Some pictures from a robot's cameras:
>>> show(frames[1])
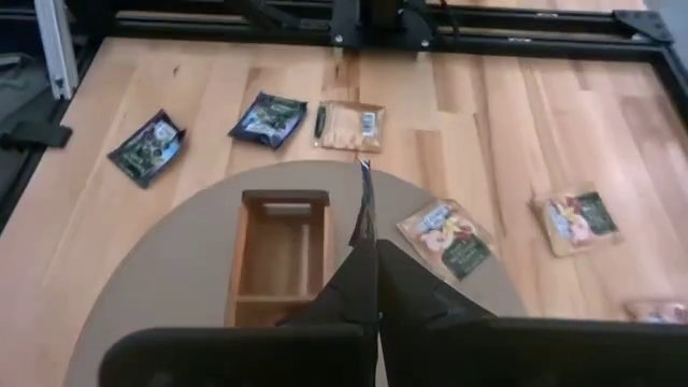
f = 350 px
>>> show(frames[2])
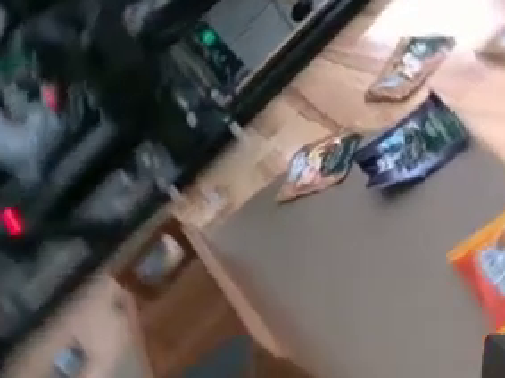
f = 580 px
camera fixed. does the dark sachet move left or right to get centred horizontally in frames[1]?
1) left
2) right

2

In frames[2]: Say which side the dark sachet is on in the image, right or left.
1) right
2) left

1

